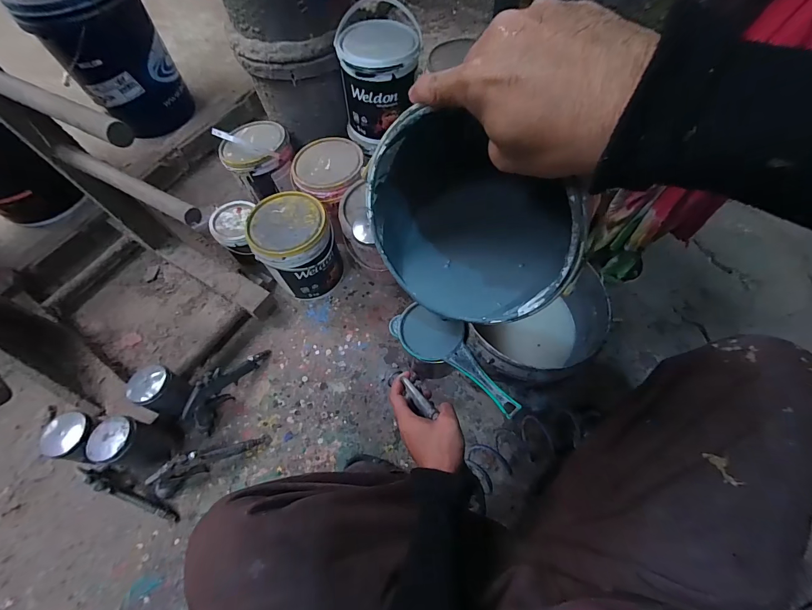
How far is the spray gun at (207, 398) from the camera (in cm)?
73.5
